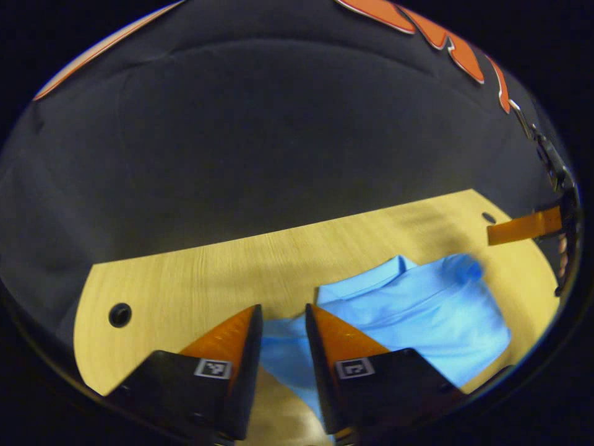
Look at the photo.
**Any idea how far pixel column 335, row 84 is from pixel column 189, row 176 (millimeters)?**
204 millimeters.

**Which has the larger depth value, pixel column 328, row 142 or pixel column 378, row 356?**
Pixel column 328, row 142.

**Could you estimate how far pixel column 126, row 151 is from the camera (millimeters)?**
143 millimeters.

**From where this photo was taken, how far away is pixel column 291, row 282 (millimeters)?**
262 millimeters.

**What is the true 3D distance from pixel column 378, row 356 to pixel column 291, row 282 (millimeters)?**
206 millimeters.

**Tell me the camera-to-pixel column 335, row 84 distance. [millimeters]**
165 millimeters.

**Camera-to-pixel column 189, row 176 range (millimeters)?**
196 millimeters.

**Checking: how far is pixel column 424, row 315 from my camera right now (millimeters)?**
188 millimeters.

